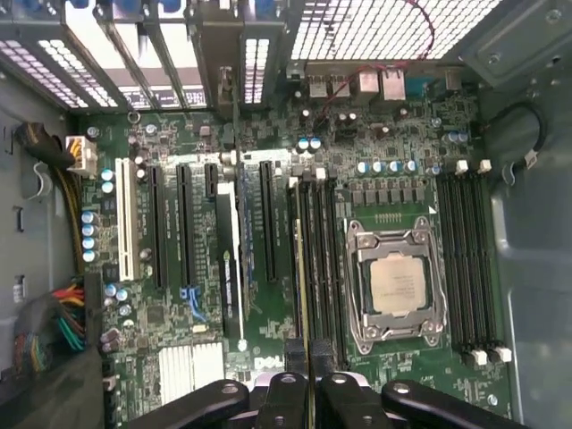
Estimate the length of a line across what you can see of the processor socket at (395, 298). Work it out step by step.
Real span ≈ 8.3 cm
Endpoints: (388, 231), (400, 338)
Span in pixels = √((400 - 388)² + (338 - 231)²) = 108 px
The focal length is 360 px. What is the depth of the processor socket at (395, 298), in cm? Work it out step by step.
Depth = focal length · real span / span in pixels = 360 · 8.3 / 108 = 27.7 cm
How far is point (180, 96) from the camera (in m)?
0.25
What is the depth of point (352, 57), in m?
0.24
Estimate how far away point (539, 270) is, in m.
0.25
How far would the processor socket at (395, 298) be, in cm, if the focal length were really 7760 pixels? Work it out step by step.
Depth = focal length · real span / span in pixels = 7760 · 8.3 / 108 = 596.4 cm
